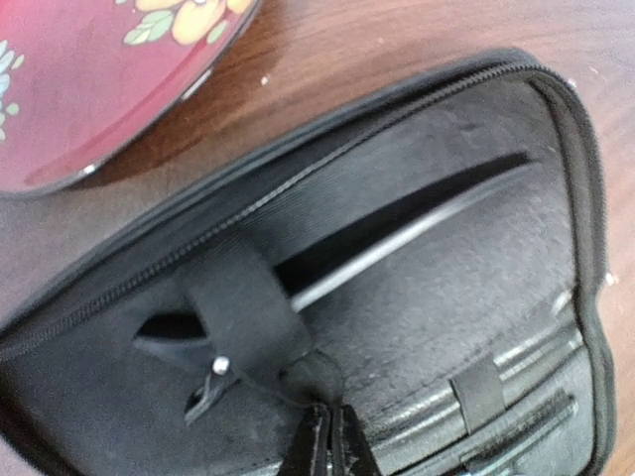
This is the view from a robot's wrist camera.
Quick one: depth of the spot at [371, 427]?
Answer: 10.5 cm
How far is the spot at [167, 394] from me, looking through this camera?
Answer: 9.7 cm
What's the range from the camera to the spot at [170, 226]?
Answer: 9.4 cm
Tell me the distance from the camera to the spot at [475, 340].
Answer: 10.6 cm
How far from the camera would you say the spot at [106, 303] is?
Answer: 9.3 cm
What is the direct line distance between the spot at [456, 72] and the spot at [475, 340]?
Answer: 9.2 cm
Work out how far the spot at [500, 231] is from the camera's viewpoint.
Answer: 10.3 cm
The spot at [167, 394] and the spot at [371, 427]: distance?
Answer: 7.2 cm
